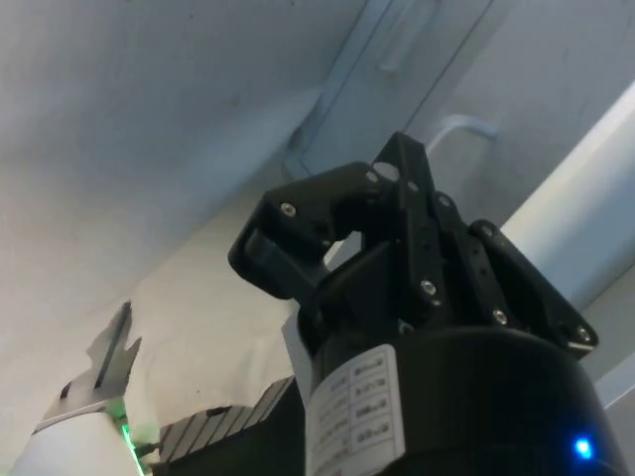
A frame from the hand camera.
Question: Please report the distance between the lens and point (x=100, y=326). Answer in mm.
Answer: 604 mm

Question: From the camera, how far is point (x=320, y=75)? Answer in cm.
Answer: 52.8 cm

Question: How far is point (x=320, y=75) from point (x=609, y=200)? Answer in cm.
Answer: 26.5 cm

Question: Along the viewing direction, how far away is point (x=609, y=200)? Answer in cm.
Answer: 37.1 cm

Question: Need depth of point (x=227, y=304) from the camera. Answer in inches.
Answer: 29.4 in

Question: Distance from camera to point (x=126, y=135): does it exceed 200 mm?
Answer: Yep

